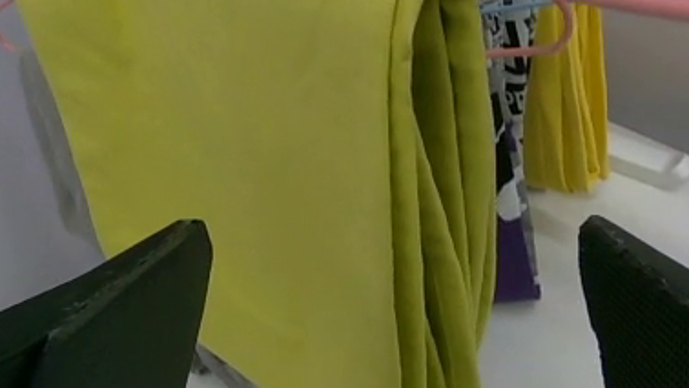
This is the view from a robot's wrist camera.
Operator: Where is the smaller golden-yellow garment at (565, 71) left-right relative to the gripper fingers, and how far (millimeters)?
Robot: Just about 136 mm to the right.
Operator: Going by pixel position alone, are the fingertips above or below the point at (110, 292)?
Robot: In the image, the fingertips are above the point at (110, 292).
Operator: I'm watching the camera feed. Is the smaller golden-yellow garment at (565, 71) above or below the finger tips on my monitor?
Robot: The smaller golden-yellow garment at (565, 71) appears above the finger tips in the photo.
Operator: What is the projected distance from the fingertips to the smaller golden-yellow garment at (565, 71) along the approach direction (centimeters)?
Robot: 31.4 cm forward.
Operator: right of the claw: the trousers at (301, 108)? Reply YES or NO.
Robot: NO
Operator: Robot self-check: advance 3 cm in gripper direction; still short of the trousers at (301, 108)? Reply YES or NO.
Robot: YES
